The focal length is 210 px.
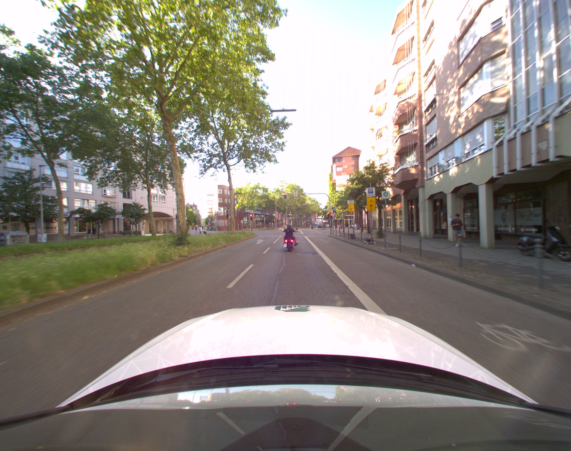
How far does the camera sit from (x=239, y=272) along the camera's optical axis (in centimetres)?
700

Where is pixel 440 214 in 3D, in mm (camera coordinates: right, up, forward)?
(14232, 933, 20143)

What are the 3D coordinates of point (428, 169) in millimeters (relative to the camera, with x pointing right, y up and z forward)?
(10904, 4288, 16778)

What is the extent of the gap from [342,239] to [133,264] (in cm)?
1589

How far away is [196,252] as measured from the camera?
10.9 meters

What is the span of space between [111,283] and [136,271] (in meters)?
1.14

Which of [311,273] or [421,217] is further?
[421,217]

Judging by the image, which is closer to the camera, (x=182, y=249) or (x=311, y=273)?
(x=311, y=273)

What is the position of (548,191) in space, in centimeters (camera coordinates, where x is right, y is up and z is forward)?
(1187, 146, 978)

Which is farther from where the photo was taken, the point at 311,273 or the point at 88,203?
the point at 88,203

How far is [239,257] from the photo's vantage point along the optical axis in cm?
1008

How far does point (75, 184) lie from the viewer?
34.3 metres

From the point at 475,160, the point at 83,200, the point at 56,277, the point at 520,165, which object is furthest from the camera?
the point at 83,200

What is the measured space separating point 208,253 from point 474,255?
12134mm

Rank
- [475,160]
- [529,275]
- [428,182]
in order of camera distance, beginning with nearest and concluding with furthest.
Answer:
[529,275], [475,160], [428,182]

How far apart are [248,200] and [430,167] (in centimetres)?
5955

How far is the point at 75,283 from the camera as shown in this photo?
16.0ft

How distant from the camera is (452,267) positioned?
21.6 feet

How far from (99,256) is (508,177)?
16.9 m

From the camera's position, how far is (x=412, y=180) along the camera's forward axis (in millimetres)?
18401

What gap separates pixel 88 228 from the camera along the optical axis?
38.1 metres

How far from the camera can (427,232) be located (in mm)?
17125

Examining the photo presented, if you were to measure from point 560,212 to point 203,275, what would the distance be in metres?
14.9
